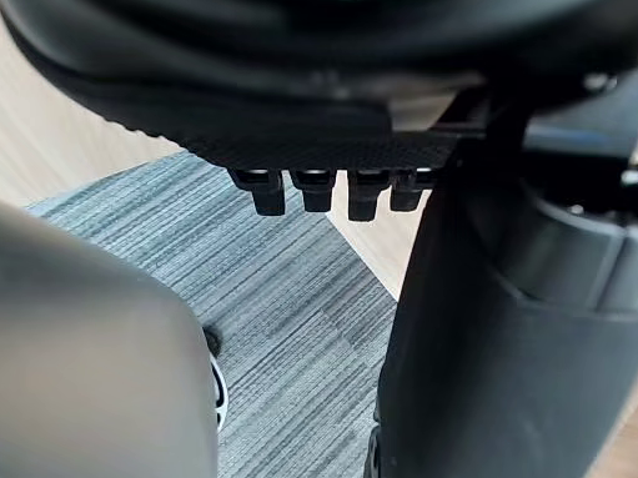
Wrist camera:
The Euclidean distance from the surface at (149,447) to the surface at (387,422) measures five centimetres.
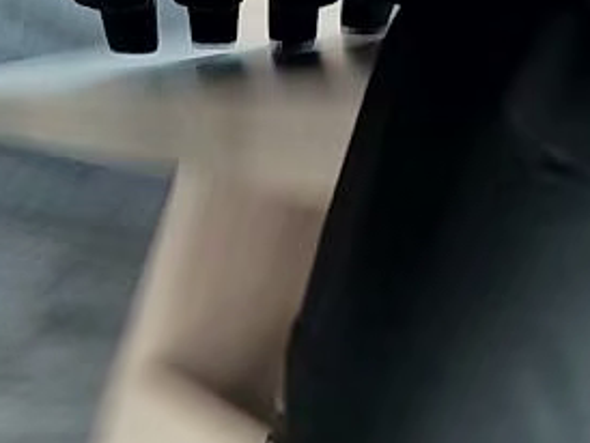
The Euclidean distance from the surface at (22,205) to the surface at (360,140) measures sixty-nine centimetres.
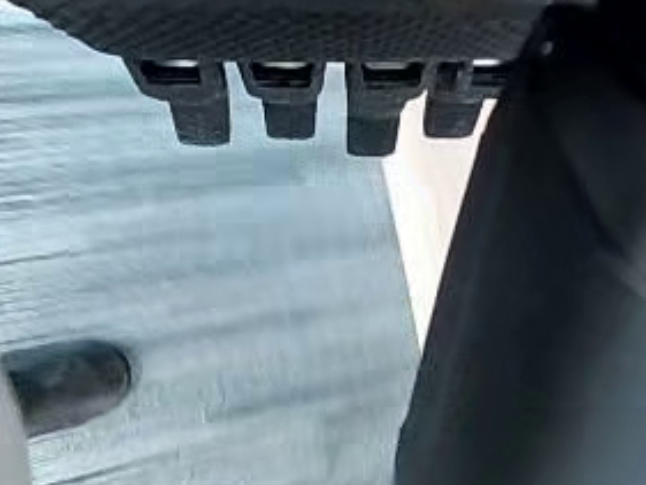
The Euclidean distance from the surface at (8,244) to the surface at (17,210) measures three centimetres.
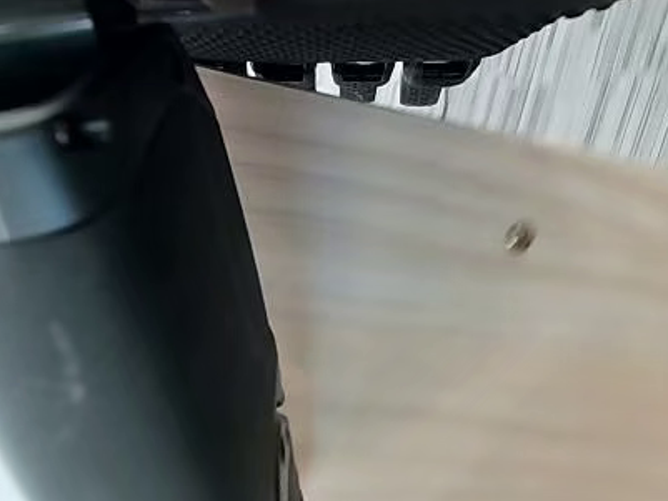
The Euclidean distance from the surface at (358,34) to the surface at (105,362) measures five centimetres.
